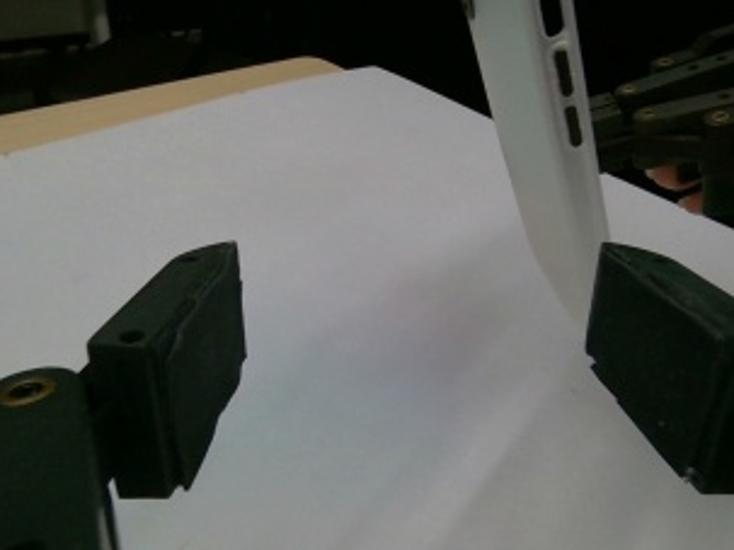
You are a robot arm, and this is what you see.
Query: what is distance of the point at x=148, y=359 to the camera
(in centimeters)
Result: 7
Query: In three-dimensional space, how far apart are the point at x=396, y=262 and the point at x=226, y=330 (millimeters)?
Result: 250
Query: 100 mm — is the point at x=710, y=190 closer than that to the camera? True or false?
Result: false
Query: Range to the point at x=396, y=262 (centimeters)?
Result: 34
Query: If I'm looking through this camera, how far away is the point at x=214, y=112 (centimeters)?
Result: 46
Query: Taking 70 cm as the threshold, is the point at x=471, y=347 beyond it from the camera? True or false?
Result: false
